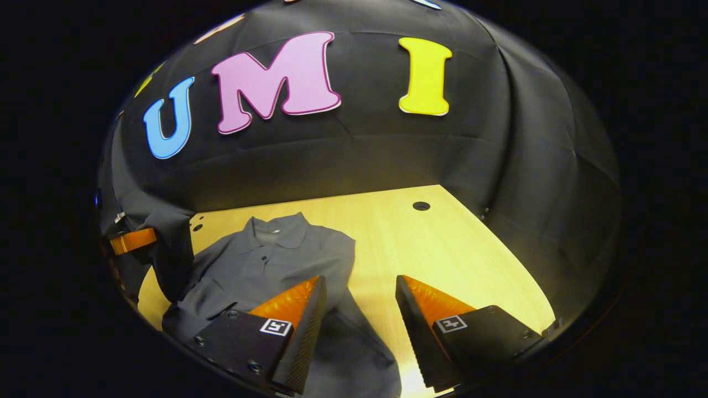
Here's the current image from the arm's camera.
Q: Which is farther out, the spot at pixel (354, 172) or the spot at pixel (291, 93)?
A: the spot at pixel (354, 172)
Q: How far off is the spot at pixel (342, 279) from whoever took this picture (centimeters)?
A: about 26.9 centimeters
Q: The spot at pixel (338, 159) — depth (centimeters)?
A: about 50.8 centimeters
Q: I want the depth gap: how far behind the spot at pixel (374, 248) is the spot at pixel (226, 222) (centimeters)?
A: about 14.6 centimeters
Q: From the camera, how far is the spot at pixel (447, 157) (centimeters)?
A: about 53.6 centimeters
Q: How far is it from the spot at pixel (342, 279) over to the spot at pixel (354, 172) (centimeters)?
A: about 38.0 centimeters
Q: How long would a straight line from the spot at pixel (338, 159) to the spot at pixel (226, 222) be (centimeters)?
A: about 48.0 centimeters
